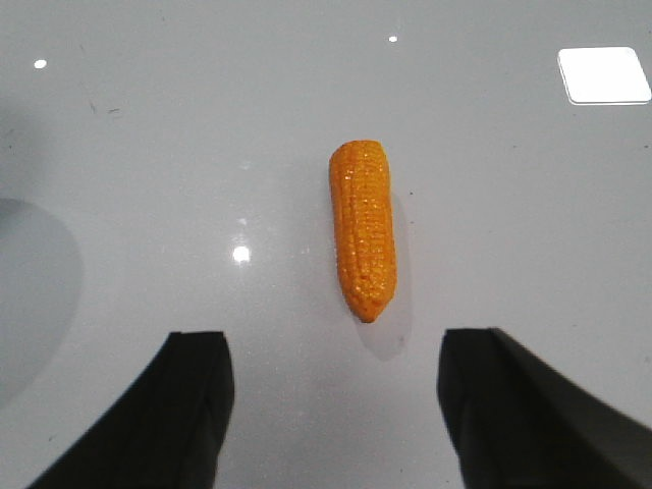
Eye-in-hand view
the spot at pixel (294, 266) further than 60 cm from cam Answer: no
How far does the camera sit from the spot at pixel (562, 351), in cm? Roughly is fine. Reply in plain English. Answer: Depth: 31 cm.
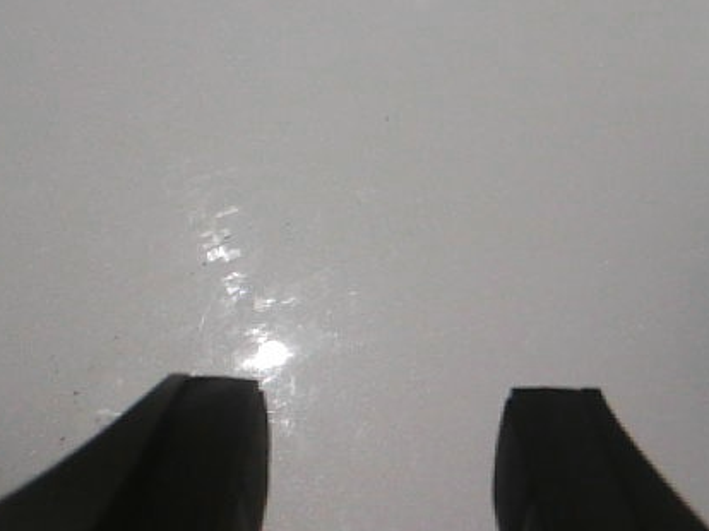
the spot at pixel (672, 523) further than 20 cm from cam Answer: no
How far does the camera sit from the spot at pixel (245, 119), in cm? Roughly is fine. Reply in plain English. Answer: Depth: 46 cm.
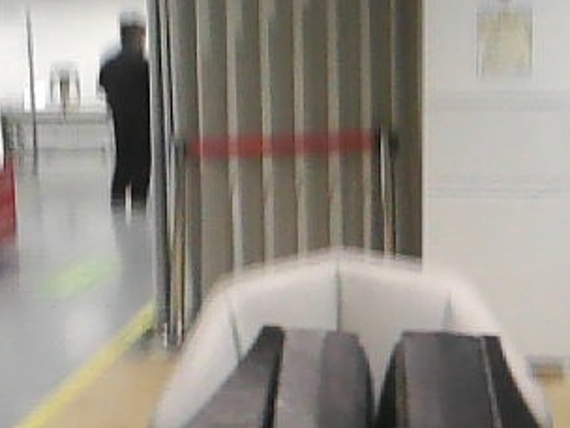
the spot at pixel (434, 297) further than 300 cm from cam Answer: no
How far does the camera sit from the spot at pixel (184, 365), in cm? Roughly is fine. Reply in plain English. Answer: Depth: 117 cm.
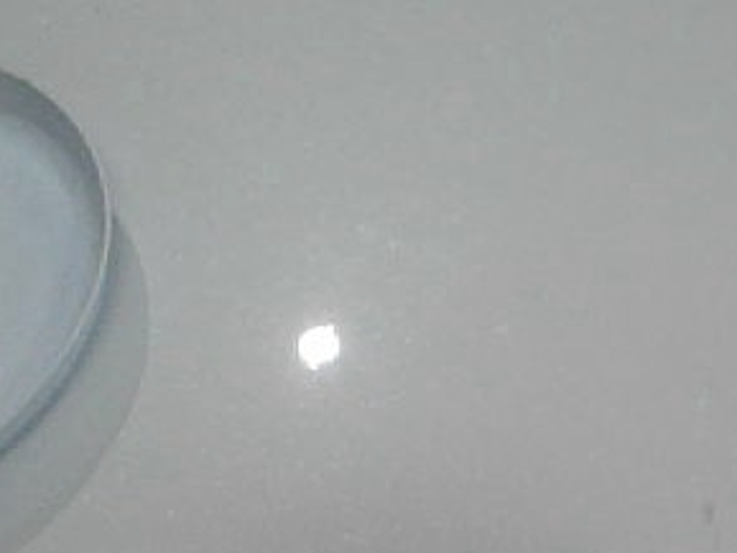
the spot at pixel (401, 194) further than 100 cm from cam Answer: no
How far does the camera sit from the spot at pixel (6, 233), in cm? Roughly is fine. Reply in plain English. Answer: Depth: 45 cm.
